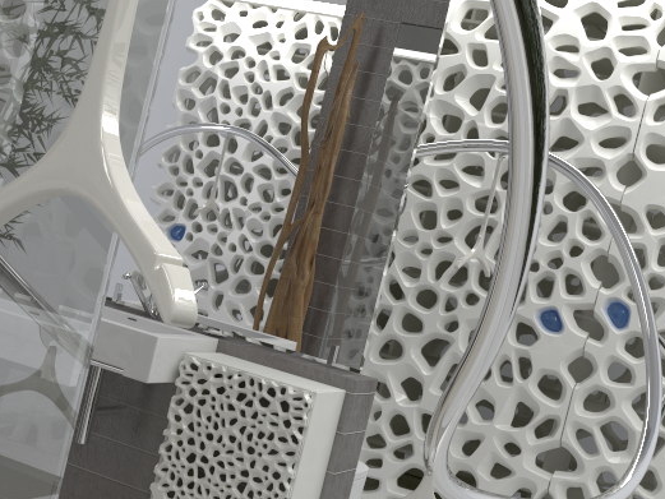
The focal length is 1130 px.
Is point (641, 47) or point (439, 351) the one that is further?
point (439, 351)

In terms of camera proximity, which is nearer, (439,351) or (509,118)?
(509,118)

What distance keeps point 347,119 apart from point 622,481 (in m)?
1.54

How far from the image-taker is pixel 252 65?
4.05 meters

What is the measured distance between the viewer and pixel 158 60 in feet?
7.41

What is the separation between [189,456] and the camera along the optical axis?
3.78 m

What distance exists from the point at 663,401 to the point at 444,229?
1.89 metres

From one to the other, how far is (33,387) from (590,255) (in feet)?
13.5

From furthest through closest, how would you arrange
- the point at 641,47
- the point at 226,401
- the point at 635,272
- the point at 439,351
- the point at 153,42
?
the point at 439,351, the point at 641,47, the point at 635,272, the point at 226,401, the point at 153,42

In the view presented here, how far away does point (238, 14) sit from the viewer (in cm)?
409

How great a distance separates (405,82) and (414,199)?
236 centimetres

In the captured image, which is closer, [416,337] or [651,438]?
[651,438]

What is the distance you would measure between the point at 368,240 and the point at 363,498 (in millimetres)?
2675

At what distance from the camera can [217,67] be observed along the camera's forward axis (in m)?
4.10

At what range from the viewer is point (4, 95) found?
188 cm

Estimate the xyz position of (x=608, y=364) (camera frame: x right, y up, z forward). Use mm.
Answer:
(1397, -582, 5705)

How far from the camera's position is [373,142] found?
3840mm

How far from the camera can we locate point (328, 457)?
365cm

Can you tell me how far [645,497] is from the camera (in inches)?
218

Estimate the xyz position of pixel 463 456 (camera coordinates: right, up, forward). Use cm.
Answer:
(70, -109, 595)

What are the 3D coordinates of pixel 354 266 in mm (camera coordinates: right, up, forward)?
(74, -57, 3825)

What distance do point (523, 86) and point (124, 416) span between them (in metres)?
2.75

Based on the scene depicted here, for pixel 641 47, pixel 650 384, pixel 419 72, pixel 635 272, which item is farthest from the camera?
pixel 641 47
